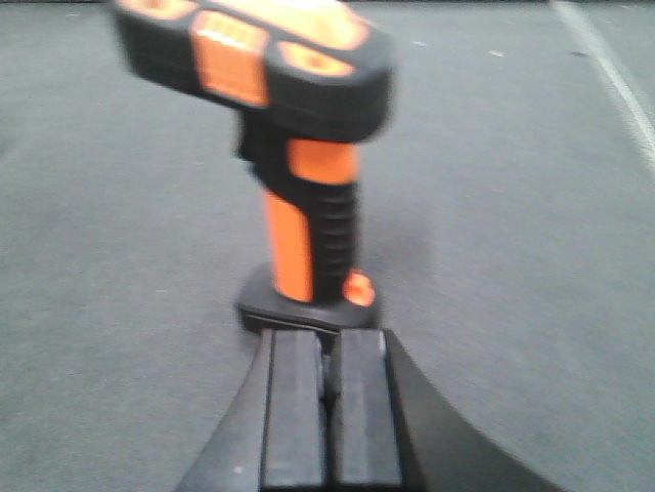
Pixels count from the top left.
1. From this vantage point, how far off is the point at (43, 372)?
281 millimetres.
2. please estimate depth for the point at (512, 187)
391 millimetres.
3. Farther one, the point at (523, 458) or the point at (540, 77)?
The point at (540, 77).
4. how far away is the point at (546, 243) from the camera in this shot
340 millimetres.
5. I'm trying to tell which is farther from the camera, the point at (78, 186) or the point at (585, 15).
The point at (585, 15).
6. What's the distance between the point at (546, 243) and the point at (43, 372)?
315 millimetres.
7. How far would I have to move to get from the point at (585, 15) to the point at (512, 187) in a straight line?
435 millimetres.
